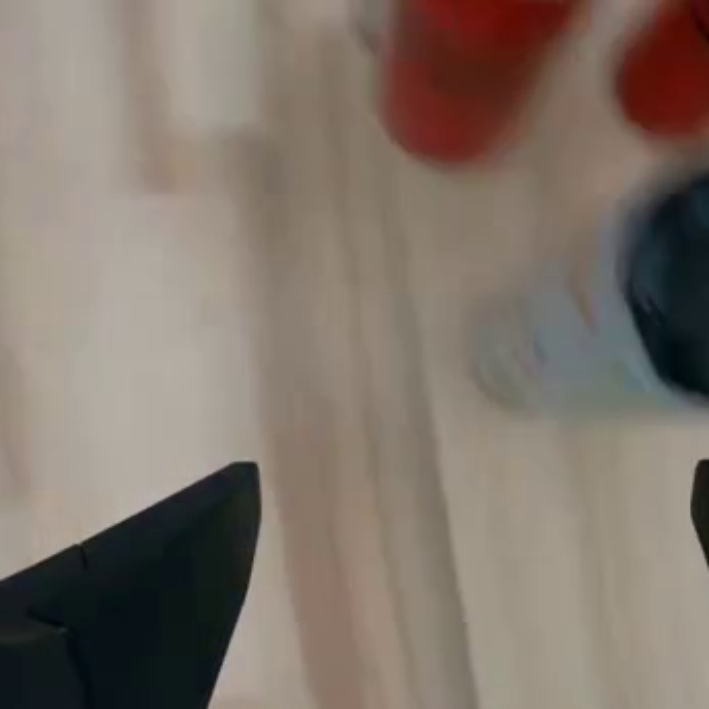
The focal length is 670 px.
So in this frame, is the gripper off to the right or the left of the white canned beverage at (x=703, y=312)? left
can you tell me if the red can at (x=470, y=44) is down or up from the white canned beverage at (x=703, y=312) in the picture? up
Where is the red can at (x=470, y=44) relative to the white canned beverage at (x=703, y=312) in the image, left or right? left
